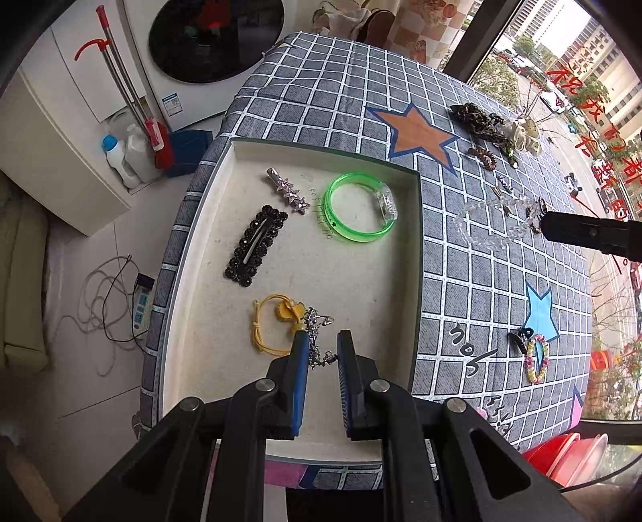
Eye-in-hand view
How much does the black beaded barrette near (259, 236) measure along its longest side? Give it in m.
approx. 0.080m
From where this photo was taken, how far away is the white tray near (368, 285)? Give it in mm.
approx. 236mm
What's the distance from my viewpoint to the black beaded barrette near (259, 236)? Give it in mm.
approx. 227mm
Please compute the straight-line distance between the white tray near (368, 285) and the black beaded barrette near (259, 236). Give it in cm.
approx. 11.4cm
